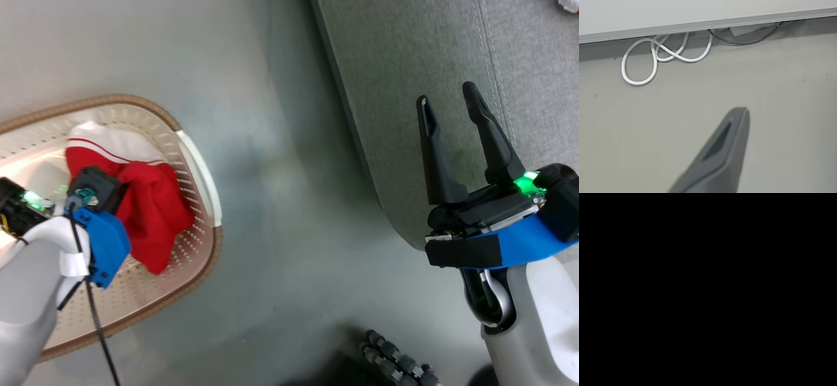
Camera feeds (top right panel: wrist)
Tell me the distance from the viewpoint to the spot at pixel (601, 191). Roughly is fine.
0.58 metres or so.
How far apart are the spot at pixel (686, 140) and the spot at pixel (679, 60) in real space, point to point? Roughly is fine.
Just about 0.23 metres.
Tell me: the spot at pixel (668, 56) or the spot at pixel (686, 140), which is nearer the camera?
That's the spot at pixel (686, 140).
